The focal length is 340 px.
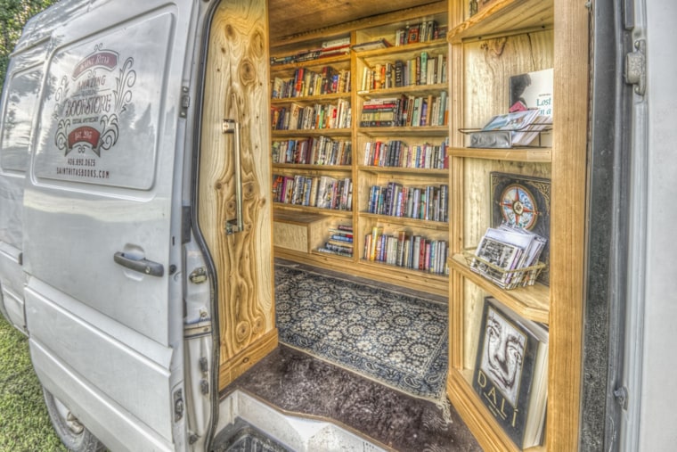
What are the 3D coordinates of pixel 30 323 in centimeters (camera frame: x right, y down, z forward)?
(-130, 41, 146)

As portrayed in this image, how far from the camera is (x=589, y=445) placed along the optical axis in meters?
0.63

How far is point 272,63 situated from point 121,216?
2993 millimetres

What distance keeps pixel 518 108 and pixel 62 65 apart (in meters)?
1.69

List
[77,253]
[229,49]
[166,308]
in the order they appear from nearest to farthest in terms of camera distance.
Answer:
1. [166,308]
2. [77,253]
3. [229,49]

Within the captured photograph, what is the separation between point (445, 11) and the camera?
256cm

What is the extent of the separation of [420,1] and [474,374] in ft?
8.61

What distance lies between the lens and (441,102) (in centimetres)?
271

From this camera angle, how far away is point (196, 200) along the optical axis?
1062 mm

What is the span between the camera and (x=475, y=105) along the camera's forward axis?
1.32 meters

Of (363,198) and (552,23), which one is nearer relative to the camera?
(552,23)

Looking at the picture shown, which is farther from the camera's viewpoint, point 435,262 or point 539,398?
point 435,262

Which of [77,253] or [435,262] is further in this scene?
[435,262]

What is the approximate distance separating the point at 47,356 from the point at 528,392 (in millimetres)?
1787

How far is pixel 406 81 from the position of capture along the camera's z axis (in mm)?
2883

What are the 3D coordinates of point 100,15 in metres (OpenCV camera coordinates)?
(-0.84, -0.74, 1.21)

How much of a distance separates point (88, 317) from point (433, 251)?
2348mm

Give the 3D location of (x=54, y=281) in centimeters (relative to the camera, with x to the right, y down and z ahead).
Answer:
(-108, 21, 132)

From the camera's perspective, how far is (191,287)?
1.08 meters

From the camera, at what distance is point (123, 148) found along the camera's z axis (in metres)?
1.07

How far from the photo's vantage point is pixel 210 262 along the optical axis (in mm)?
1130

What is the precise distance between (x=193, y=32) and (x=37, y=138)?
0.92 meters

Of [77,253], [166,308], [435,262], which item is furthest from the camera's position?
[435,262]
